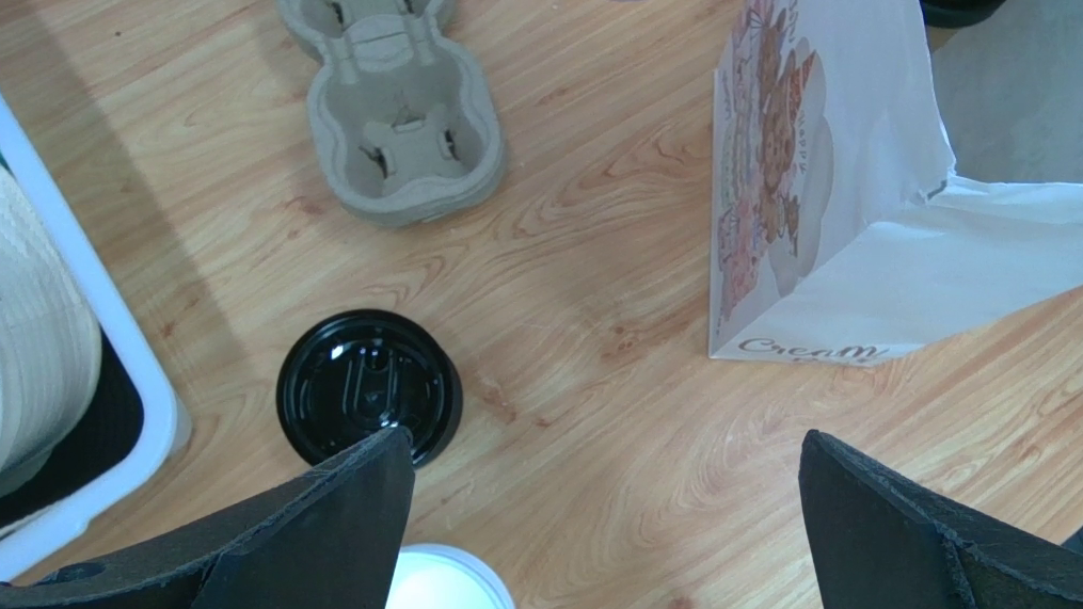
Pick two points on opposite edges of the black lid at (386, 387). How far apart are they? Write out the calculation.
Real span ≈ 9.2 cm
Edge pixels: (276, 386), (461, 388)
Apparent span = √((461 - 276)² + (388 - 386)²) = 185 px
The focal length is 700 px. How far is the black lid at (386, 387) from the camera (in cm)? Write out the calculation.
Distance = focal length × real span / apparent span = 700 × 9.2 / 185 = 34.8 cm
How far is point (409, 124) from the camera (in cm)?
44.2
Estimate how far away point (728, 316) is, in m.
0.40
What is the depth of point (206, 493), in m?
0.42
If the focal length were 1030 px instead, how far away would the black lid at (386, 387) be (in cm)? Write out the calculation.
Distance = focal length × real span / apparent span = 1030 × 9.2 / 185 = 51.2 cm
